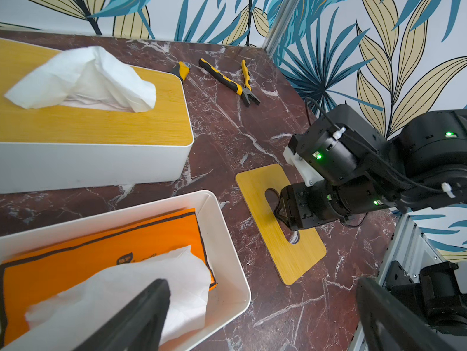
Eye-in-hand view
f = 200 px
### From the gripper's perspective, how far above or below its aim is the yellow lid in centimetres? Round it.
up: 4 cm

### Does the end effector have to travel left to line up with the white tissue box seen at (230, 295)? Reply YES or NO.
YES

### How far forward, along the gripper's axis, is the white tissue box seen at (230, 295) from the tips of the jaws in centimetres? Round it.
approximately 8 cm

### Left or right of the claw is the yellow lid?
left

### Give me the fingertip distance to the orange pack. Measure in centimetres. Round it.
approximately 19 cm

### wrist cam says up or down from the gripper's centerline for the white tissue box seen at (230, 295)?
down

